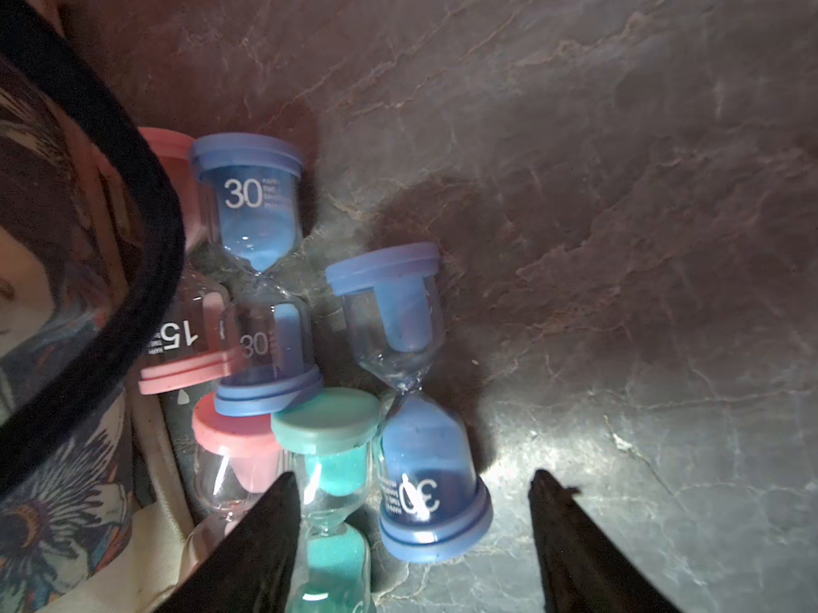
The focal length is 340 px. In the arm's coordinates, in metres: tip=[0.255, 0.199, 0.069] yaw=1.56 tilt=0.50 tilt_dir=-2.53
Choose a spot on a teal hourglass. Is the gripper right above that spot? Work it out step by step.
Teal hourglass: at (334, 457)
Where the gripper would land: (439, 443)
Gap right in the picture ~ -0.040 m
Gap up in the picture ~ -0.008 m
Picture right, in the arm's axes = (cos(yaw), sin(yaw)) = (cos(1.56), sin(1.56)) = (0.011, 1.000)
Picture up, in the arm's axes = (-sin(yaw), cos(yaw)) = (-1.000, 0.011)
Move = gap right * picture right + gap up * picture up = -0.040 * (0.011, 1.000) + (-0.008) * (-1.000, 0.011) = (0.008, -0.040) m
New position = tip + move = (0.255, 0.199) + (0.008, -0.040) = (0.263, 0.159) m
Distance to move = sqrt(0.008**2 + (-0.040)**2) = 0.041 m
Lined up (within 0.02 m)? 0.041 >= 0.02, so no
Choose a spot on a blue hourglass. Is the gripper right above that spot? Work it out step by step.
Blue hourglass: at (416, 425)
Where the gripper would land: (439, 443)
Gap right in the picture ~ -0.008 m
Gap up in the picture ~ 0.006 m
Picture right, in the arm's axes = (cos(yaw), sin(yaw)) = (cos(1.56), sin(1.56)) = (0.011, 1.000)
Picture up, in the arm's axes = (-sin(yaw), cos(yaw)) = (-1.000, 0.011)
Move = gap right * picture right + gap up * picture up = -0.008 * (0.011, 1.000) + 0.006 * (-1.000, 0.011) = (-0.006, -0.008) m
New position = tip + move = (0.255, 0.199) + (-0.006, -0.008) = (0.249, 0.191) m
Distance to move = sqrt((-0.006)**2 + (-0.008)**2) = 0.010 m
Lined up (within 0.02 m)? 0.010 < 0.02, so yes
